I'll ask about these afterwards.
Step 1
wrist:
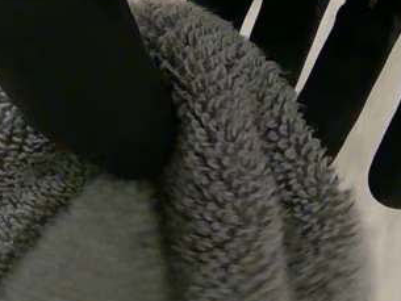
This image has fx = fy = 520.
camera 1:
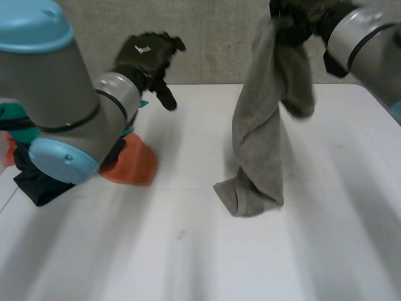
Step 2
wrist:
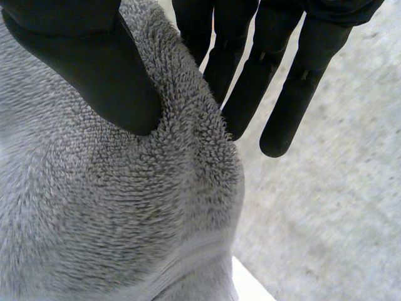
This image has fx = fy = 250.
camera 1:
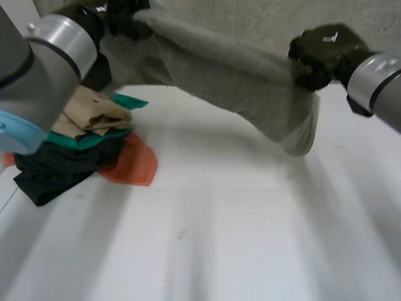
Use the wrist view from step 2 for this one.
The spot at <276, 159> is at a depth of 58 centimetres.
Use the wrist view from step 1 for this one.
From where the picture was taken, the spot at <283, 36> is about 15 centimetres away.
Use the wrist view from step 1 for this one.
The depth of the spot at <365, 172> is 56 centimetres.
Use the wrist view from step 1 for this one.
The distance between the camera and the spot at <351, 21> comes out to 15 centimetres.
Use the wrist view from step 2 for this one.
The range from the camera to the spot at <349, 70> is 51 centimetres.
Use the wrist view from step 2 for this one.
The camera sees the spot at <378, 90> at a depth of 49 centimetres.
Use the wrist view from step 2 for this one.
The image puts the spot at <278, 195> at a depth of 58 centimetres.
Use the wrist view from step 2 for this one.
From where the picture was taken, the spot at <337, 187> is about 52 centimetres away.
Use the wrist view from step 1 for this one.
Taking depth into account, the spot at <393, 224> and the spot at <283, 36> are 43 centimetres apart.
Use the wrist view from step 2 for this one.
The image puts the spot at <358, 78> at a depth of 51 centimetres.
